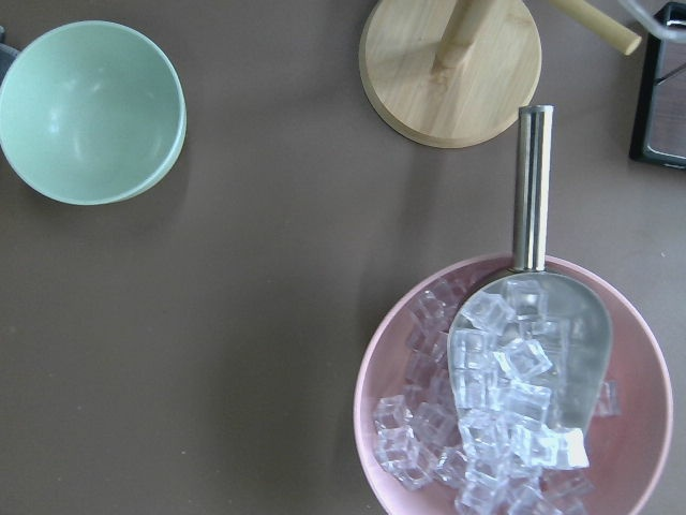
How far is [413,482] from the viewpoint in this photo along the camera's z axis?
1.126 ft

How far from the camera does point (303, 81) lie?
413mm

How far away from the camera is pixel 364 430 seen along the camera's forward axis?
1.039ft

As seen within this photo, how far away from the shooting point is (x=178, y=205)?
0.406 m

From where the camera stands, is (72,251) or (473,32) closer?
(473,32)

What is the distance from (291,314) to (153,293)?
112 millimetres

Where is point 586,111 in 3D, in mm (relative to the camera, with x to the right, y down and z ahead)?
(203, -122, 416)

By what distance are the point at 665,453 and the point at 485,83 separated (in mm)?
295

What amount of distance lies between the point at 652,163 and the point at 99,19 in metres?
0.475

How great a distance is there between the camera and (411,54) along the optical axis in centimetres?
40.5

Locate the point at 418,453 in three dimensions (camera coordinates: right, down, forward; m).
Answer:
(0.051, 0.137, 0.343)

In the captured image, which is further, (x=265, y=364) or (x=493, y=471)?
(x=265, y=364)

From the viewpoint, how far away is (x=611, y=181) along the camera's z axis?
0.412 metres

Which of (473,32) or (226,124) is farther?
(226,124)

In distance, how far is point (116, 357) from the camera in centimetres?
39.8

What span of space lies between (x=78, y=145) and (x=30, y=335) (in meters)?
0.158

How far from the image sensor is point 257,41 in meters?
0.414

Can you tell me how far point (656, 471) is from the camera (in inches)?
12.14

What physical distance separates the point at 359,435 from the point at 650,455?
0.618 ft

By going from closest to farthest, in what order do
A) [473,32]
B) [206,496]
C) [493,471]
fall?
[493,471]
[473,32]
[206,496]

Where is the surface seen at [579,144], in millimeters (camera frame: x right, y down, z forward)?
(196, -93, 414)

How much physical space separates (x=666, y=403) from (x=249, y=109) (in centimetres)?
36.8

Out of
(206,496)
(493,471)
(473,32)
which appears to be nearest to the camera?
(493,471)
